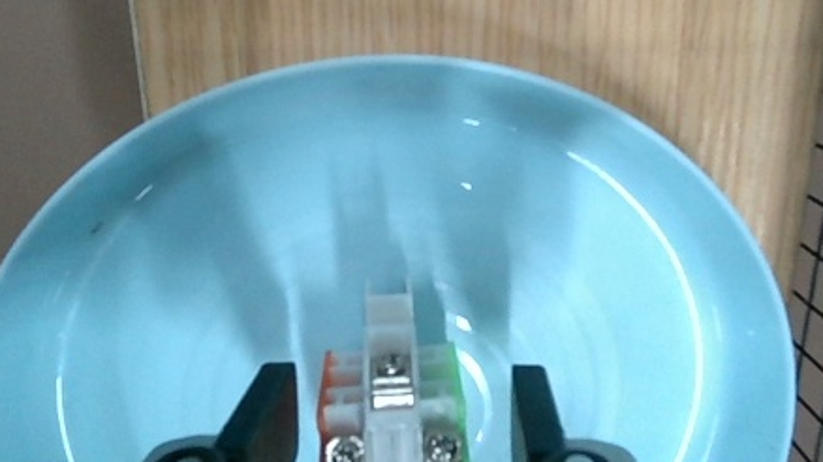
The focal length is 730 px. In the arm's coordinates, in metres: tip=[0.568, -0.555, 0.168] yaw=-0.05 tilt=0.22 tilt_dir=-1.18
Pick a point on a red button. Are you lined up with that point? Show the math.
Red button: at (327, 414)
Going straight down, the gripper lands at: (401, 429)
Gap right in the image ≈ -0.015 m
Gap up in the image ≈ 0.013 m
Image right, in the arm's axes = (cos(yaw), sin(yaw)) = (cos(-0.05), sin(-0.05)) = (0.999, -0.050)
Image up, in the arm's axes = (-sin(yaw), cos(yaw)) = (0.050, 0.999)
Move = gap right × image right + gap up × image up = -0.015 × (0.999, -0.050) + 0.013 × (0.050, 0.999) = (-0.014, 0.014) m
New position = tip + move = (0.568, -0.555) + (-0.014, 0.014) = (0.554, -0.541) m
Distance to move = √((-0.014)² + 0.014²) = 0.01980 m
Lined up (within 0.02 m)? 0.01980 < 0.02, so yes
